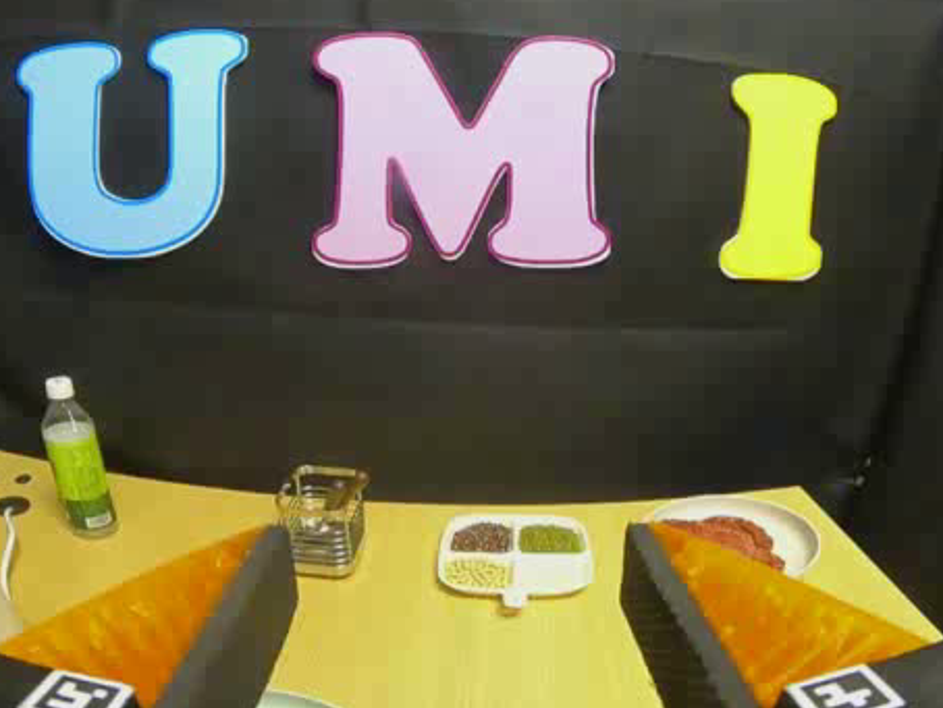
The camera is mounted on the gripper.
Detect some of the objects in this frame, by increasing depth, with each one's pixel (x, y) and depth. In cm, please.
- white divided tray: [530, 574], 60.7 cm
- green plastic bottle: [69, 434], 60.9 cm
- white plate: [796, 542], 62.2 cm
- clear square container: [320, 507], 62.5 cm
- blue letter U: [63, 84], 75.5 cm
- purple letter M: [534, 125], 79.1 cm

